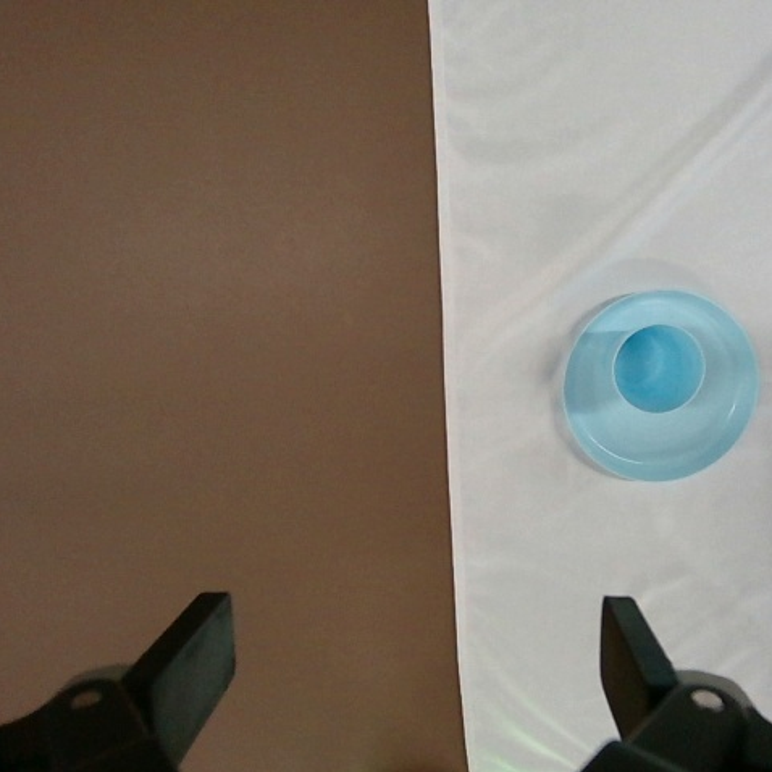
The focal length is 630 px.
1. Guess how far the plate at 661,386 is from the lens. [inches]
22.9 inches
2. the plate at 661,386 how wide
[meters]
0.189 meters
